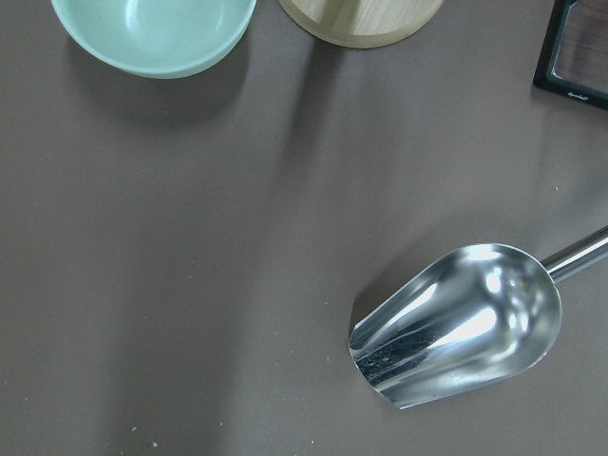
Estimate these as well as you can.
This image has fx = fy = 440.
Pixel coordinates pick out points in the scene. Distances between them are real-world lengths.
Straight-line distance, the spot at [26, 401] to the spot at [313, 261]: 9.4 inches.
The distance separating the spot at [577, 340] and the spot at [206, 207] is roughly 12.2 inches.
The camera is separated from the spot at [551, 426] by 13.6 inches.
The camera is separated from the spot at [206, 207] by 13.1 inches.
